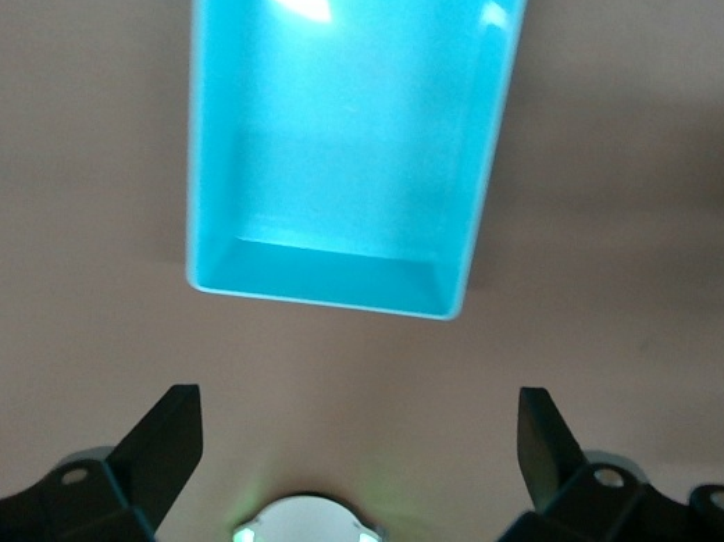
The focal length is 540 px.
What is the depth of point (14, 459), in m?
0.657
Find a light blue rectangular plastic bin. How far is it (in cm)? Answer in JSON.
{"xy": [356, 35], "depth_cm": 50.4}
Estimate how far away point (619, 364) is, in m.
0.639
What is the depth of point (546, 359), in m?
0.633
